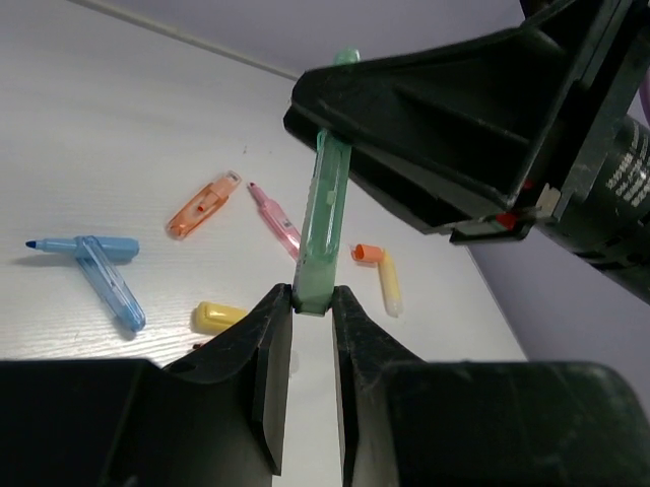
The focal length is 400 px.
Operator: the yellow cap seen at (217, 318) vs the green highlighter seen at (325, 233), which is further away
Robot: yellow cap
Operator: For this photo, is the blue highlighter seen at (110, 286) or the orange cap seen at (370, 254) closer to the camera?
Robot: blue highlighter
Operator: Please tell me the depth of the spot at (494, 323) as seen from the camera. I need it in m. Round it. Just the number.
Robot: 0.69
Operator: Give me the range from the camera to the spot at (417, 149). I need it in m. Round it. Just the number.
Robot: 0.13
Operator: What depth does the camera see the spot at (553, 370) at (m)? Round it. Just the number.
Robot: 0.03
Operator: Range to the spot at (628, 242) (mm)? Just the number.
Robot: 157
